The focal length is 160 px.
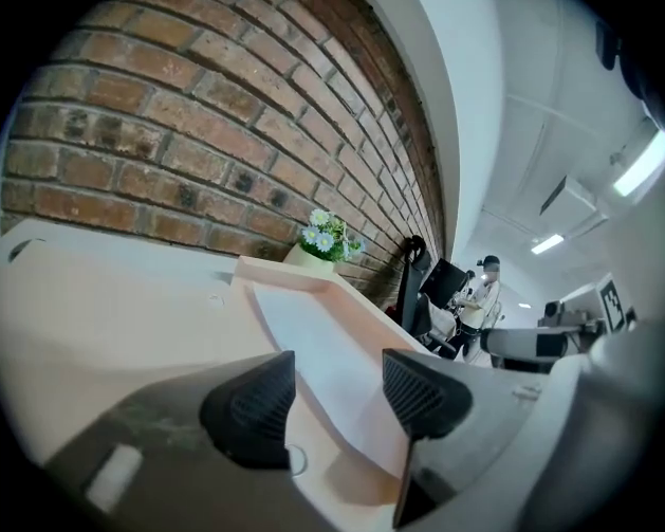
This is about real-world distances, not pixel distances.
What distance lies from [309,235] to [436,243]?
1.516 metres

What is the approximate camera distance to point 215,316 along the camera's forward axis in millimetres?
164

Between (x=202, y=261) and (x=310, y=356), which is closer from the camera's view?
(x=310, y=356)

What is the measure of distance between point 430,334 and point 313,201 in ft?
4.136

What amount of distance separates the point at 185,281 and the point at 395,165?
63.5cm

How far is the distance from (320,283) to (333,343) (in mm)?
121

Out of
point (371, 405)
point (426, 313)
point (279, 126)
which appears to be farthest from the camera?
point (426, 313)

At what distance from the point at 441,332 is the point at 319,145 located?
5.514ft

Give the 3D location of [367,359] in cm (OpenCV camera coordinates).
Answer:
(5.7, 15.4, 23.8)

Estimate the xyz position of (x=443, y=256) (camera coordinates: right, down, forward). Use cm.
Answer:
(158.7, -14.2, 201.9)

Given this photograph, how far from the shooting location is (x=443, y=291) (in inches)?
56.65

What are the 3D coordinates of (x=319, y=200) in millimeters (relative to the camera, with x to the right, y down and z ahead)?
(-31, -161, 377)

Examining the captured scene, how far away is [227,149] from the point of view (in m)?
0.203

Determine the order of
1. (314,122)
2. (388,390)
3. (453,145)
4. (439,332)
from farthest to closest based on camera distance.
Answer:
1. (439,332)
2. (453,145)
3. (314,122)
4. (388,390)

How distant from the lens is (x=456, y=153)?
452 millimetres

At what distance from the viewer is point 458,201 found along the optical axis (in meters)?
0.740

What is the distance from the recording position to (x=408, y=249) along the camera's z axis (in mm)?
890

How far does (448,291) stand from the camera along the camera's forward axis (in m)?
1.401

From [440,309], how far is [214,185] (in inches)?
67.33

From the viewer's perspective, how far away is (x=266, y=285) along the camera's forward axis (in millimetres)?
264

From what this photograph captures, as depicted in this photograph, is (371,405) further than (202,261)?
No

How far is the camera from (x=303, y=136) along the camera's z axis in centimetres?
26.8
